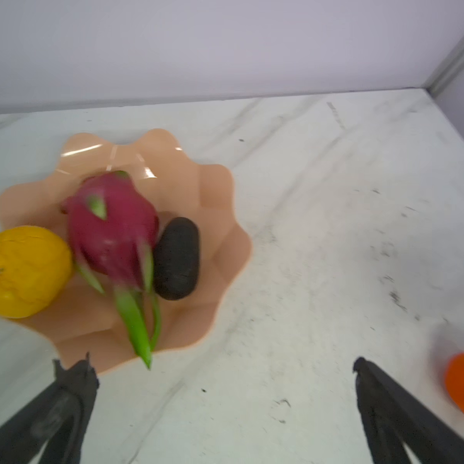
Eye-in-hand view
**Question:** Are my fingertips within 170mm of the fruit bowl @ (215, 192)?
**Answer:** no

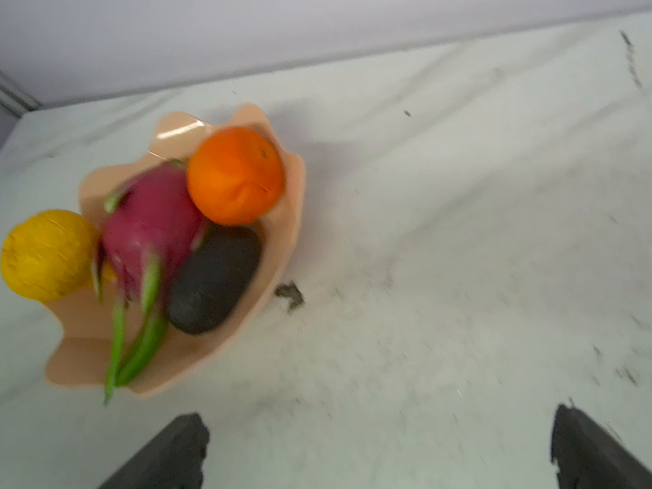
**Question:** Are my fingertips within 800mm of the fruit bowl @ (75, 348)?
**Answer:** yes

